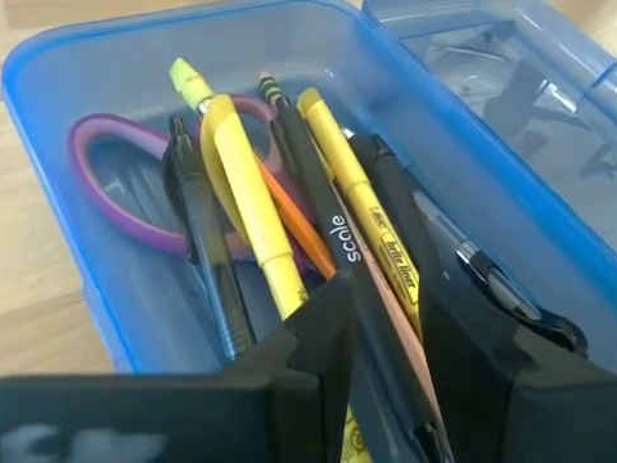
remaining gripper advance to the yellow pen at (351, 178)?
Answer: About 5.8 cm.
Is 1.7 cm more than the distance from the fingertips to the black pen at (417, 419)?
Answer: no
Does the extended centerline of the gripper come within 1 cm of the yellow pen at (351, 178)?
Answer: no
